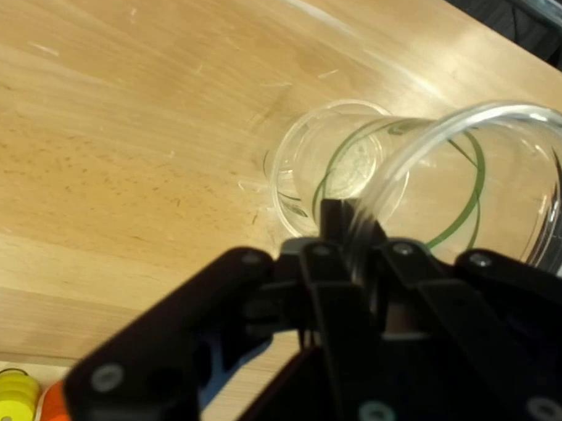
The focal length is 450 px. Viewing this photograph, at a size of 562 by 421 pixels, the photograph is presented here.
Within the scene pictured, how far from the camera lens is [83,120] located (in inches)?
12.52

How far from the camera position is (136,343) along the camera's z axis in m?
0.091

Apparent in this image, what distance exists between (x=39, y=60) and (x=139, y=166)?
0.096m

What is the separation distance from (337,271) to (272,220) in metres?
0.277

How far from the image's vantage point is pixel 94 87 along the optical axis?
0.314 m

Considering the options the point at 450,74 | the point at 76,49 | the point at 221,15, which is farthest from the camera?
the point at 450,74

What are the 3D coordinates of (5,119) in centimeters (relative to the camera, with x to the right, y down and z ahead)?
(-18.7, -6.1, 30.2)

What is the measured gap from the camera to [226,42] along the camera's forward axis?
334mm

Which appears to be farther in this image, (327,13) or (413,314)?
(327,13)

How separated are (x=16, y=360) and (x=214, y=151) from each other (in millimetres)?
226

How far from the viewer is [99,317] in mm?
371

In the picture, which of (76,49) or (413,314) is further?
(76,49)

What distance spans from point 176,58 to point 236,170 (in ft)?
0.320

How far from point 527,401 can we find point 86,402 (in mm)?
73

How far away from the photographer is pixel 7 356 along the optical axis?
13.81 inches

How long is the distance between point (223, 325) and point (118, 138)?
0.259 m

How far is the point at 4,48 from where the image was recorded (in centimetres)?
28.8

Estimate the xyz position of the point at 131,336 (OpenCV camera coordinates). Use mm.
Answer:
(-31, 26, 93)

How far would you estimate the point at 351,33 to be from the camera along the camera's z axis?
36.4cm

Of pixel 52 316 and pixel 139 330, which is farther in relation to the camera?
pixel 52 316

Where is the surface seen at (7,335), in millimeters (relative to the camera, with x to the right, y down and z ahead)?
(-214, 97, 349)

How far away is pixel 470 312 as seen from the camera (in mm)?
96

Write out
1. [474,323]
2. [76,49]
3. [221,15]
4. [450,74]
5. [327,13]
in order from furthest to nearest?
[450,74], [327,13], [221,15], [76,49], [474,323]
